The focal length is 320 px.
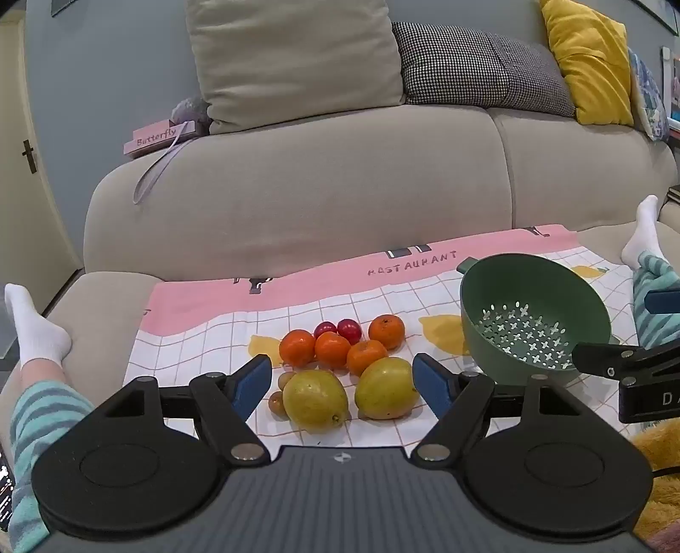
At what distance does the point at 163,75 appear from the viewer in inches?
21.78

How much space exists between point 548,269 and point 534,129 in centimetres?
44.8

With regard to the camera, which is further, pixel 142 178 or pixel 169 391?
pixel 142 178

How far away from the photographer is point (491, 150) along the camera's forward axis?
0.590 m

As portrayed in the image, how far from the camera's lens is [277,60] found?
50.2cm

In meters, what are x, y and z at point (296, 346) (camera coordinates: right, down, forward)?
(-0.055, 0.074, 0.373)

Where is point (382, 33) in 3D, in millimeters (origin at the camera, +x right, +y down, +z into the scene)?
(87, -541, 523)

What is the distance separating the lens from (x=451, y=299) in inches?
17.93

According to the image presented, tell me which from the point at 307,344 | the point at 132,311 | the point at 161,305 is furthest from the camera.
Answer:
the point at 161,305

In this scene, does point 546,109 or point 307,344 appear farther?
point 546,109

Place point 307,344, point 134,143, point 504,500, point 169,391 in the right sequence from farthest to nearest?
point 134,143 > point 307,344 > point 169,391 > point 504,500

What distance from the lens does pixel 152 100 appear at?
1.898 feet

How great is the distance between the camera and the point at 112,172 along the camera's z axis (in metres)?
0.573

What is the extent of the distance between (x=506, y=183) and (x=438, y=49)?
1.123ft

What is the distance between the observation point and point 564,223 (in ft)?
2.092

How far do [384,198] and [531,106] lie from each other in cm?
47.3

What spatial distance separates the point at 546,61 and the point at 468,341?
0.812 m

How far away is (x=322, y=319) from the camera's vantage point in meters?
0.459

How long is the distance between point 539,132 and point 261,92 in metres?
0.633

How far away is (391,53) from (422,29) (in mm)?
119

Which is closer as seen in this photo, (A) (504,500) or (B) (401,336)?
(A) (504,500)

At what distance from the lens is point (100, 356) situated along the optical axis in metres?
0.389

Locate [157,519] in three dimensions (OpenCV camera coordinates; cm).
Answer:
(-3.2, 4.0, 3.6)
